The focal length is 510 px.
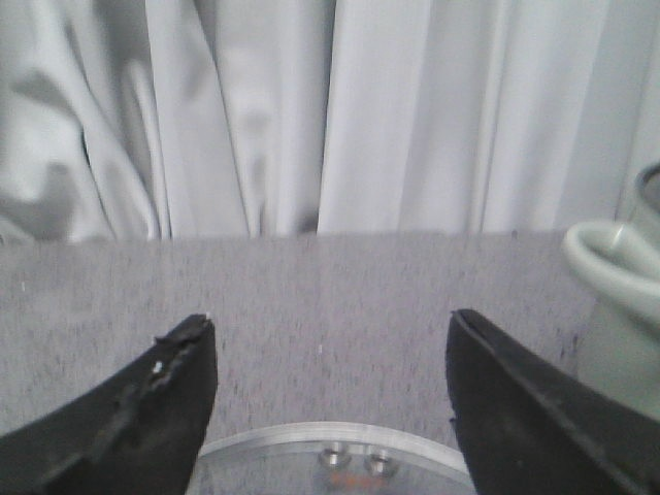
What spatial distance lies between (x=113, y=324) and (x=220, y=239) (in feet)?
0.554

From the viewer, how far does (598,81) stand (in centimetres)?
49.8

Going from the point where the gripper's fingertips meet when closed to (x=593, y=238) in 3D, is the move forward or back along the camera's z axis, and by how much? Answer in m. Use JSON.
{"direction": "forward", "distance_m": 0.108}

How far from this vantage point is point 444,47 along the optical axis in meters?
0.486

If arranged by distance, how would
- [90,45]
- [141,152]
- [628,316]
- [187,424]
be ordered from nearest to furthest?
1. [187,424]
2. [628,316]
3. [90,45]
4. [141,152]

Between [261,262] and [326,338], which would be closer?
[326,338]

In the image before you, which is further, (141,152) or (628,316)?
(141,152)

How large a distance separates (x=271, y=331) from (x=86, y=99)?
28.7 centimetres

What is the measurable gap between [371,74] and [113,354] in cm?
32.4

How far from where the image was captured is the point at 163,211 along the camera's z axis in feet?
1.718

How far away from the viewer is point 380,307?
1.361 feet

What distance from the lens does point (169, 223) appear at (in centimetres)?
53.0

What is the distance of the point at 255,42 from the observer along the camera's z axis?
0.476 m

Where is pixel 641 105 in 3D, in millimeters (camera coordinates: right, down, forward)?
(325, -126, 536)

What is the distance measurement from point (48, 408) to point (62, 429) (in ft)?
0.906

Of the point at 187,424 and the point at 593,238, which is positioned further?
the point at 593,238

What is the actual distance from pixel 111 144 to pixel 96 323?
19.0 centimetres

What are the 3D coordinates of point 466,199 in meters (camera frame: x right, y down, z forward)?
(0.150, -0.030, 0.561)

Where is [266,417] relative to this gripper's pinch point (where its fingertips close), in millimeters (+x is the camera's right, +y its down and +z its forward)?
(-37, 76, 178)

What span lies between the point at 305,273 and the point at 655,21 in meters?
0.414

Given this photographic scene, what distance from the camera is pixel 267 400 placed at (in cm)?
30.7

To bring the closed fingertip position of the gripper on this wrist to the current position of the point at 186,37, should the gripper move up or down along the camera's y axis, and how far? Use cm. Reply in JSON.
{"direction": "up", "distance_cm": 19.9}

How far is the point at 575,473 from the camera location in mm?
62

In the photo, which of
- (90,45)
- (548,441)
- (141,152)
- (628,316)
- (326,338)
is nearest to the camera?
(548,441)

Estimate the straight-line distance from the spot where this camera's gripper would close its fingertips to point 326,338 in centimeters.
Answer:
25.9

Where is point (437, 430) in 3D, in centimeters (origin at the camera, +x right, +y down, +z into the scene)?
(6.0, 11.5, 28.8)

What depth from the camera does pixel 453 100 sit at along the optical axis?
510 millimetres
